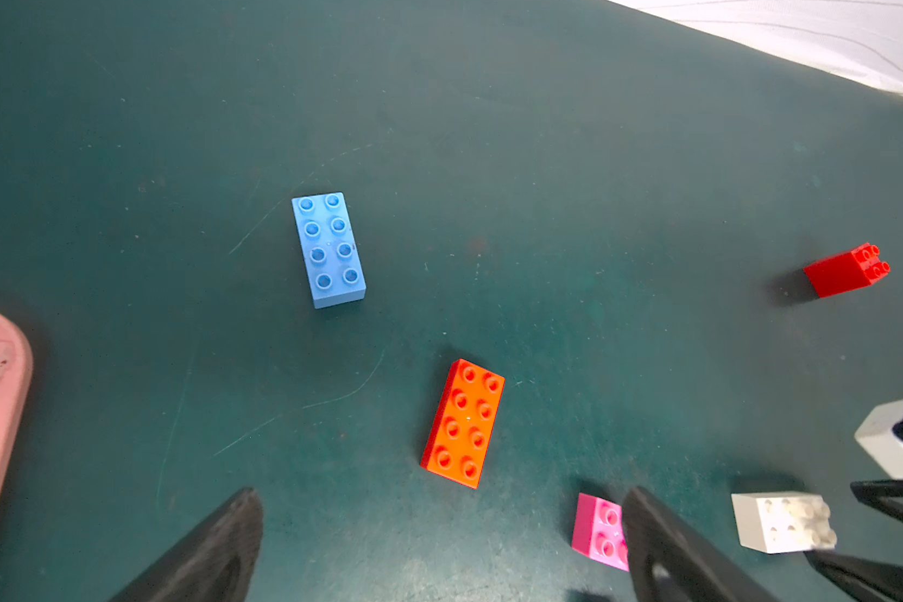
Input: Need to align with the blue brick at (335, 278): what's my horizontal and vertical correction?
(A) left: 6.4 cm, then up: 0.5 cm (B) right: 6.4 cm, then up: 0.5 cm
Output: A
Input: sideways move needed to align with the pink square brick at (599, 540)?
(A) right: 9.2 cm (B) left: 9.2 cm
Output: A
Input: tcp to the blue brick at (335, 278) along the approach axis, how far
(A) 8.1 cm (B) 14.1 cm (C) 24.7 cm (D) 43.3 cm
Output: B
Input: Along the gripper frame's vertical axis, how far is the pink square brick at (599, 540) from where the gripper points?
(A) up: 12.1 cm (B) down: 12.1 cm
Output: B
